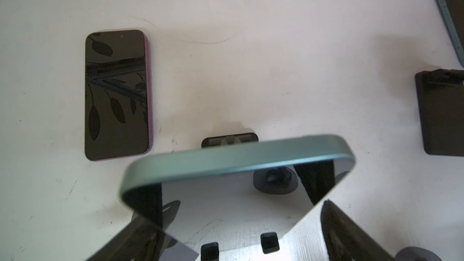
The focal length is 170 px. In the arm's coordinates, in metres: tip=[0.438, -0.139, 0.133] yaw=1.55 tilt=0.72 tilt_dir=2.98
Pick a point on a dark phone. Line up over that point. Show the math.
Dark phone: pixel (118, 113)
Going straight down, the gripper lands at: (232, 181)
Offset right in the image ≈ -0.137 m
Offset up in the image ≈ 0.074 m
Image right, in the arm's axes = (cos(yaw), sin(yaw)) = (cos(1.55), sin(1.55)) = (0.021, 1.000)
Image up, in the arm's axes = (-sin(yaw), cos(yaw)) = (-1.000, 0.021)
Move = offset right × image right + offset up × image up = -0.137 × (0.021, 1.000) + 0.074 × (-1.000, 0.021) = (-0.077, -0.135) m
New position = tip + move = (0.438, -0.139) + (-0.077, -0.135) = (0.361, -0.274) m
Length of the move = √((-0.077)² + (-0.135)²) = 0.155 m
Lined up before moving (within 0.02 m)? 0.155 ≥ 0.02, so no
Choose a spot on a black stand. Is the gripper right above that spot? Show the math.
Black stand: pixel (442, 102)
Going straight down, the gripper lands at: (232, 181)
Offset right in the image ≈ 0.300 m
Offset up in the image ≈ 0.097 m
Image right, in the arm's axes = (cos(yaw), sin(yaw)) = (cos(1.55), sin(1.55)) = (0.021, 1.000)
Image up, in the arm's axes = (-sin(yaw), cos(yaw)) = (-1.000, 0.021)
Move = offset right × image right + offset up × image up = 0.300 × (0.021, 1.000) + 0.097 × (-1.000, 0.021) = (-0.091, 0.302) m
New position = tip + move = (0.438, -0.139) + (-0.091, 0.302) = (0.347, 0.163) m
Length of the move = √((-0.091)² + 0.302²) = 0.315 m
Lined up (within 0.02 m)? 0.315 ≥ 0.02, so no
